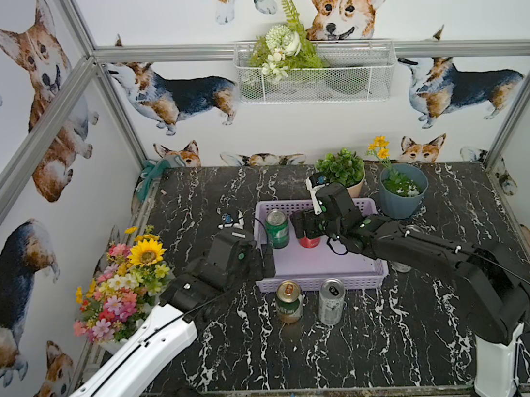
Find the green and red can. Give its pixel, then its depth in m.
(288, 299), 0.824 m
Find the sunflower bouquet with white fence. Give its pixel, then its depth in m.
(132, 279), 0.779 m
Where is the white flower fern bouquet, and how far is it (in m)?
(284, 48), 0.796 m
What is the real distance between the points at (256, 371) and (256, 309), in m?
0.148
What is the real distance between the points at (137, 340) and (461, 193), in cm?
102.3
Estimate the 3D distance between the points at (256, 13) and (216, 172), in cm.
54.0
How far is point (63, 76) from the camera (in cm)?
84.4
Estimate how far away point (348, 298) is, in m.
0.939
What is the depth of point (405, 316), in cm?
90.8
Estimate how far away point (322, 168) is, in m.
1.043
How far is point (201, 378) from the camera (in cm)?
81.7
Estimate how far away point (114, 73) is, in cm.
100.0
